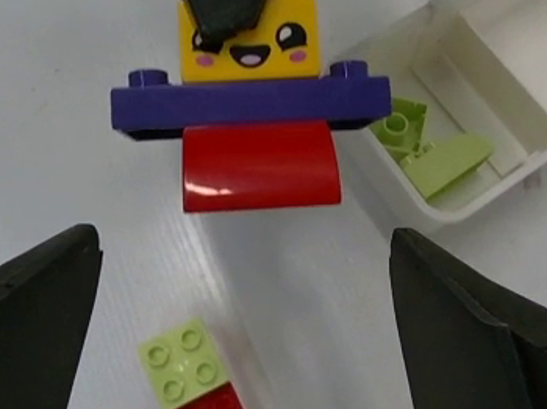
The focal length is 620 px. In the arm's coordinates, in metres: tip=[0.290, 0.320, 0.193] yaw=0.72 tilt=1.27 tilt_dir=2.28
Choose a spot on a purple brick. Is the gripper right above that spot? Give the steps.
Purple brick: pixel (152, 108)
Where the gripper would land: (241, 241)
Error right in the image ≈ -0.019 m
Error up in the image ≈ 0.022 m
Image right, in the arm's axes = (cos(yaw), sin(yaw)) = (cos(0.72), sin(0.72)) = (0.752, 0.659)
Image up, in the arm's axes = (-sin(yaw), cos(yaw)) = (-0.659, 0.752)
Move = error right × image right + error up × image up = -0.019 × (0.752, 0.659) + 0.022 × (-0.659, 0.752) = (-0.029, 0.004) m
Goal = tip + move = (0.290, 0.320) + (-0.029, 0.004) = (0.261, 0.324) m
Distance to move = √((-0.029)² + 0.004²) = 0.029 m
Lined up (within 0.02 m)? 0.029 ≥ 0.02, so no
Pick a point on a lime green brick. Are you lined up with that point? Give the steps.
Lime green brick: pixel (180, 361)
Where the gripper would land: (241, 241)
Error right in the image ≈ -0.029 m
Error up in the image ≈ -0.016 m
Image right, in the arm's axes = (cos(yaw), sin(yaw)) = (cos(0.72), sin(0.72)) = (0.752, 0.659)
Image up, in the arm's axes = (-sin(yaw), cos(yaw)) = (-0.659, 0.752)
Move = error right × image right + error up × image up = -0.029 × (0.752, 0.659) + (-0.016) × (-0.659, 0.752) = (-0.011, -0.031) m
Goal = tip + move = (0.290, 0.320) + (-0.011, -0.031) = (0.279, 0.289) m
Distance to move = √((-0.011)² + (-0.031)²) = 0.033 m
Lined up (within 0.02 m)? 0.033 ≥ 0.02, so no
